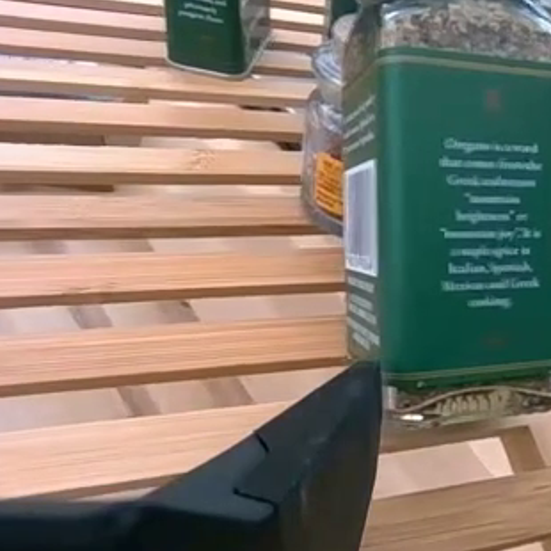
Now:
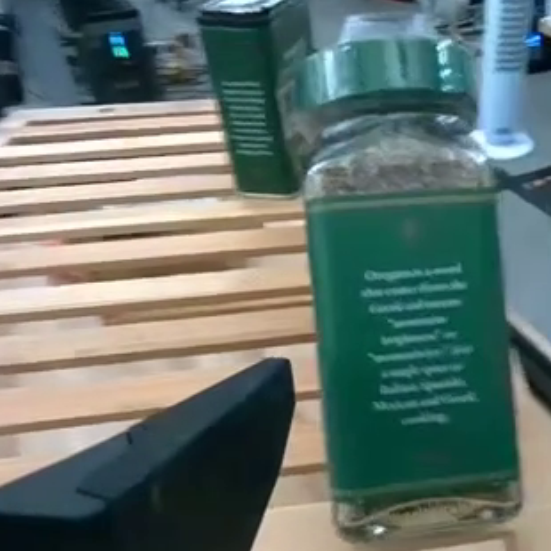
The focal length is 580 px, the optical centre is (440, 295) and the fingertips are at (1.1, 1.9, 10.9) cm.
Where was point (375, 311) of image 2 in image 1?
[453, 183]
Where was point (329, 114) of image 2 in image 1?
out of view
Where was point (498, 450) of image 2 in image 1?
out of view
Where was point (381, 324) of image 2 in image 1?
[457, 198]
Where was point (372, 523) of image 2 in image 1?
[418, 410]
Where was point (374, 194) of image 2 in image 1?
[457, 53]
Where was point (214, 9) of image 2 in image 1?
out of view
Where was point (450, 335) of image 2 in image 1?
[521, 217]
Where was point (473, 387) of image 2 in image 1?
[537, 274]
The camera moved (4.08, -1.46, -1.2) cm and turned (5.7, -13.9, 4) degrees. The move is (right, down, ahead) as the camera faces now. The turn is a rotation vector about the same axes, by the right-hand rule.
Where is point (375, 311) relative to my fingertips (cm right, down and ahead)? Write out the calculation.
Same point in image 1: (453, 183)
Lens distortion: small
Without the rotation = (453, 183) rotated by (-5.7, 13.9, -4) degrees = (590, 234)
Parallax in x = 590 - 375 = 215 px
Pixels from centre = 590 - 440 = 150 px
Depth = (focal length × move right - pixels from centre × move ahead) / parallax = (580 × 4.08 - 150 × (-1.2)) / 215 = (2366.4 - (-180)) / 215 = 2546.4 / 215 = 11.8 cm
Right of the camera = (x - centre x) × depth / focal length = (375 - 440) × 11.8 / 580 = -1.3 cm
Down from the camera = (y - centre y) × depth / focal length = (311 - 295) × 11.8 / 580 = 0.3 cm
From the fingertips = (right, down, depth) - fingertips = (-1.3, 0.3, 11.8) - (1.1, 1.9, 10.9) = (-2.4, -1.6, 0.9) cm
Is that point where the fingertips would close? maybe
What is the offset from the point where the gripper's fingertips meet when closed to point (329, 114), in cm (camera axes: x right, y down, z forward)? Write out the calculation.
Same point in image 1: out of view, so can't triangulate
Estimated depth ≈ 12.9 cm
Right of the camera = (x - centre x) × depth / focal length = (329 - 440) × 12.9 / 580 = -2.5 cm
Down from the camera = (y - centre y) × depth / focal length = (114 - 295) × 12.9 / 580 = -4.0 cm
From the fingertips = (right, down, depth) - fingertips = (-2.5, -4.0, 12.9) - (1.1, 1.9, 10.9) = (-3.6, -5.9, 2.0) cm
Is that point where the fingertips would close? no
